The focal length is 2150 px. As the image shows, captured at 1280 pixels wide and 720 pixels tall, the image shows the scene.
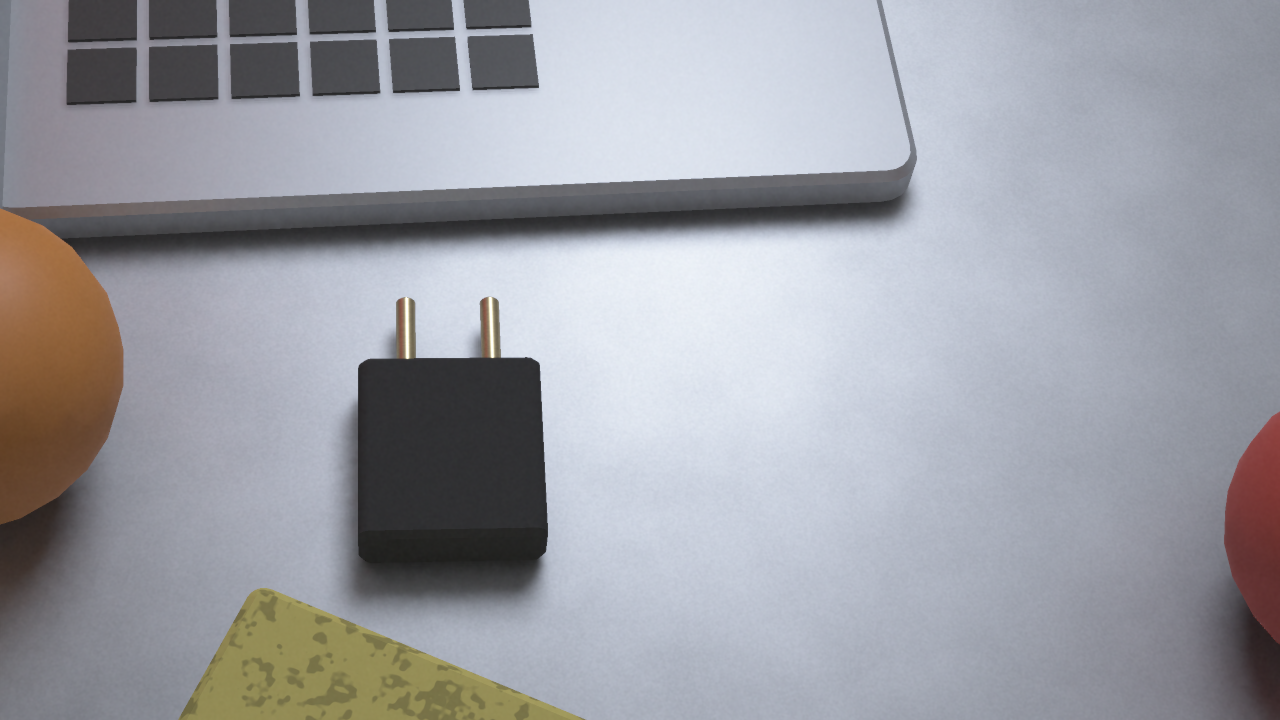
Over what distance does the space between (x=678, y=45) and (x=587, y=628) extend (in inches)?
6.07

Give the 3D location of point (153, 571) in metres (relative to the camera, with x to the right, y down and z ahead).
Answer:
(-0.103, 0.045, 0.456)

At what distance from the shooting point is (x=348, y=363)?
19.20 inches

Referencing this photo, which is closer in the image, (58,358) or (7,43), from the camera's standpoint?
(58,358)

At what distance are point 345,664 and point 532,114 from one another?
0.531 feet

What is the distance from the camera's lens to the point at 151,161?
49.8 centimetres

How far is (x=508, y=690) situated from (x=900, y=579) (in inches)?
4.12

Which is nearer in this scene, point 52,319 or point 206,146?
point 52,319

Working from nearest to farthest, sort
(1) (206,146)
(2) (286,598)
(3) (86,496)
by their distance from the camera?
(2) (286,598)
(3) (86,496)
(1) (206,146)

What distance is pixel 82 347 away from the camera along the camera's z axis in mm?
428

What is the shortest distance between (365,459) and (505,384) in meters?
0.035

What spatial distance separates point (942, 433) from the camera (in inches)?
19.37

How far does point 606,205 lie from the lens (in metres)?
0.511

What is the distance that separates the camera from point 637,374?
19.41 inches

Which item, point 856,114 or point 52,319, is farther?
point 856,114

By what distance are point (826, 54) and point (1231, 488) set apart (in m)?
0.151

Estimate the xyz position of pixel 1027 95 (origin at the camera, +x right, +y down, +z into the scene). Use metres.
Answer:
(0.099, -0.067, 0.548)

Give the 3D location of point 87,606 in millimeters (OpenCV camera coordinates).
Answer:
(-116, 52, 451)

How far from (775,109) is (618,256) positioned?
0.177ft

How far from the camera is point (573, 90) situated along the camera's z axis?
52.0cm

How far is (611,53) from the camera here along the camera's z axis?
52.7 cm

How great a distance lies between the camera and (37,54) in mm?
511

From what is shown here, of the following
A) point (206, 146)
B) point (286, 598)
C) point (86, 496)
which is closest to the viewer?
point (286, 598)
